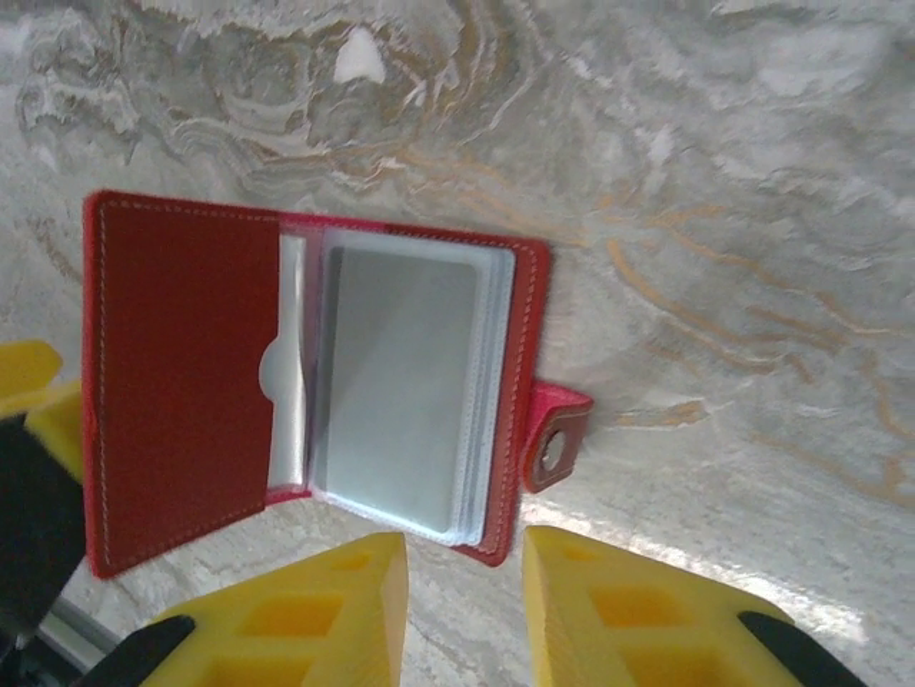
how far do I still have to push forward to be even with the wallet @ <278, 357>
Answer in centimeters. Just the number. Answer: 9.7
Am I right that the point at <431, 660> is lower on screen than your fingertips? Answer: yes
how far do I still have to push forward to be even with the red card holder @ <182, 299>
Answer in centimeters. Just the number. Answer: 7.1
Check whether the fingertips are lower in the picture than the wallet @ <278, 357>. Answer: yes
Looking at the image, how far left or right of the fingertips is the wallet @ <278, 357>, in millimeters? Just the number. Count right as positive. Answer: -61
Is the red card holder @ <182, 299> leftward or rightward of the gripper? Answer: left
